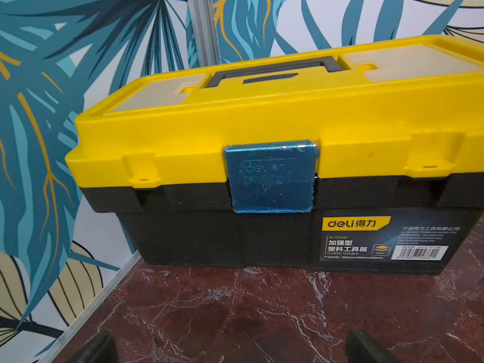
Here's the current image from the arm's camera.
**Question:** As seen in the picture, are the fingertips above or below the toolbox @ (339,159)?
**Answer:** below

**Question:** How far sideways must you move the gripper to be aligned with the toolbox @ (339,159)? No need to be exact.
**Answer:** right by 0.07 m

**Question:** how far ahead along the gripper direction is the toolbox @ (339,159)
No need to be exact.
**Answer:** 0.10 m

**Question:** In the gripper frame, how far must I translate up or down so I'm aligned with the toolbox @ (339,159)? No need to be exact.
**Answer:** up by 0.04 m

